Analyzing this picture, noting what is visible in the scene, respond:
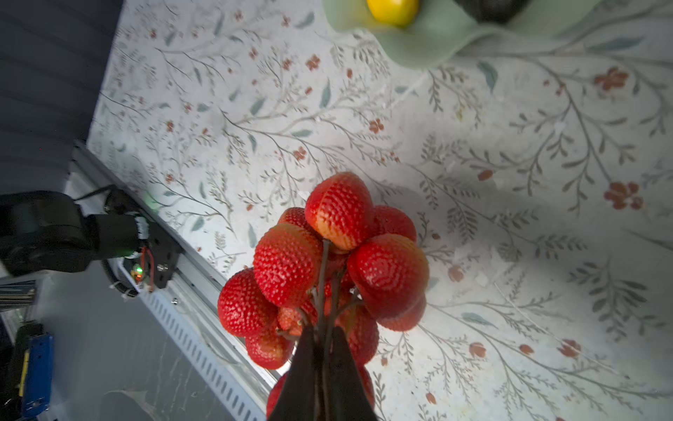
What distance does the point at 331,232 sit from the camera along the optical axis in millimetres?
108

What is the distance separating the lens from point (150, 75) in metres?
0.400

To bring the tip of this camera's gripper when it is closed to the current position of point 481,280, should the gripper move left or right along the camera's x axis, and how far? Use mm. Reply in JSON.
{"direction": "right", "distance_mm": 128}

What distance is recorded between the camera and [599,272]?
0.532 ft

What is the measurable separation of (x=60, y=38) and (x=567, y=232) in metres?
0.778

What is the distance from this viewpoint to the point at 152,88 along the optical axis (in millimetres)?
396

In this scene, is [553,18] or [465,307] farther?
[465,307]

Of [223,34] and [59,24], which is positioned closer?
[223,34]

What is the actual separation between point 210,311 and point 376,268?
0.303 m

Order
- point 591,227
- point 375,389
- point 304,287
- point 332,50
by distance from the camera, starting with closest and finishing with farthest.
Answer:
point 304,287 < point 591,227 < point 375,389 < point 332,50

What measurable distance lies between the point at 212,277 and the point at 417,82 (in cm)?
32.6

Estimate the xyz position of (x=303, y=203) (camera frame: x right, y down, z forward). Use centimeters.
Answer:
(-2.4, -0.1, 26.4)

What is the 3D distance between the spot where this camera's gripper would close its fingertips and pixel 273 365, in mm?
50

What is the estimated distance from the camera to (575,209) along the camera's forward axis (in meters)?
0.169

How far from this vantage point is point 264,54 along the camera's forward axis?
11.64 inches

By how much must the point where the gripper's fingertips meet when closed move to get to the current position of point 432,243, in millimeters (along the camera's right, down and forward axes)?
(96, -19, 113)

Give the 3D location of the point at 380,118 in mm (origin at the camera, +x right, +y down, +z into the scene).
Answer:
(54, -79, 231)

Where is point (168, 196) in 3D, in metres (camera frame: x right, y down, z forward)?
(-0.241, -0.011, 0.366)

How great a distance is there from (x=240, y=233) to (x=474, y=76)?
28.9 cm

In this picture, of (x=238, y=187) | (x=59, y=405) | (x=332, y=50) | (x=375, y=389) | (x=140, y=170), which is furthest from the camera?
(x=59, y=405)

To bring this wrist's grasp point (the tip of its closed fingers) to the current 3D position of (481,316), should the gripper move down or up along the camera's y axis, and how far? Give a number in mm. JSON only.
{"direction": "down", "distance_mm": 33}

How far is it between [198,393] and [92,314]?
1.014ft

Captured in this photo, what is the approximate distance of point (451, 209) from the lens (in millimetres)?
202

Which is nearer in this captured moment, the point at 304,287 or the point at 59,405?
the point at 304,287

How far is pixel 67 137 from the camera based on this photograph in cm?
50.2

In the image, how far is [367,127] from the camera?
23.6 centimetres

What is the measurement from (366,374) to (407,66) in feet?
0.580
